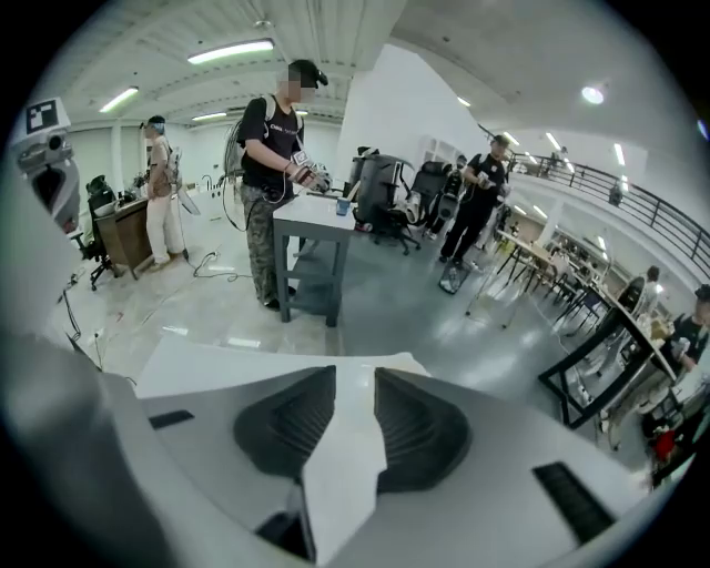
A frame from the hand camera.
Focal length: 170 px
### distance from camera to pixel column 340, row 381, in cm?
20

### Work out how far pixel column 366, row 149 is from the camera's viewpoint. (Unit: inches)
84

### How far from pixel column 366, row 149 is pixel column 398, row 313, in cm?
248

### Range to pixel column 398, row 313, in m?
1.07

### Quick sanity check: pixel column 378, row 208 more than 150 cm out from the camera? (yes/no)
Yes.

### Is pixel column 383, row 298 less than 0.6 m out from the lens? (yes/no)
No.

